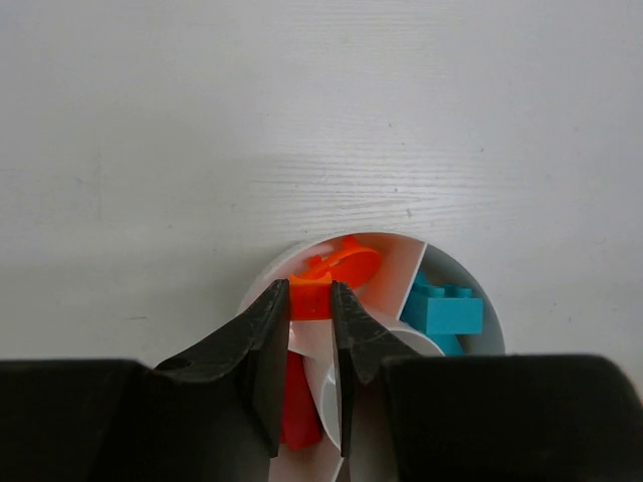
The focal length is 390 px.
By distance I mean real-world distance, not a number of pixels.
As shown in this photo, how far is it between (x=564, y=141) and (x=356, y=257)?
223 millimetres

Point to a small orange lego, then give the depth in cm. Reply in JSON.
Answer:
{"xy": [313, 293], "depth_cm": 14.2}

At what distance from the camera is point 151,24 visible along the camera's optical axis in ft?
0.863

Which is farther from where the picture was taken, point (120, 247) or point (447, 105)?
point (447, 105)

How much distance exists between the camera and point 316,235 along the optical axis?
0.934ft

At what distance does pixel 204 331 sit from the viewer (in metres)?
0.274

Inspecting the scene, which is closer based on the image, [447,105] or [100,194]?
[100,194]

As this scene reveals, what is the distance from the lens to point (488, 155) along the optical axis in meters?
0.306

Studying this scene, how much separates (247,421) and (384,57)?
11.37 inches

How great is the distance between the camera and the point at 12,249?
25.3 centimetres

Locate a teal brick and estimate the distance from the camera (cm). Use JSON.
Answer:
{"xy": [442, 306], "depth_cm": 20.4}

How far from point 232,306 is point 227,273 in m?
0.024

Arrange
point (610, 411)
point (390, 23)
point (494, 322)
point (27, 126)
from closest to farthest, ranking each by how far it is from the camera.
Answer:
point (610, 411), point (494, 322), point (27, 126), point (390, 23)

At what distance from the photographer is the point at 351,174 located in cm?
28.8

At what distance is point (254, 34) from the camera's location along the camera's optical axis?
274 mm

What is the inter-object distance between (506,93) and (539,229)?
0.111m

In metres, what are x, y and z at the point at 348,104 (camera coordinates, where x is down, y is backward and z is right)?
(-0.104, -0.287, 0.017)

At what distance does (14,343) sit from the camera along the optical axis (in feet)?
0.834

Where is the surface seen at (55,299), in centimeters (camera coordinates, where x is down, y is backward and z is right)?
(3.5, -25.8, -17.8)
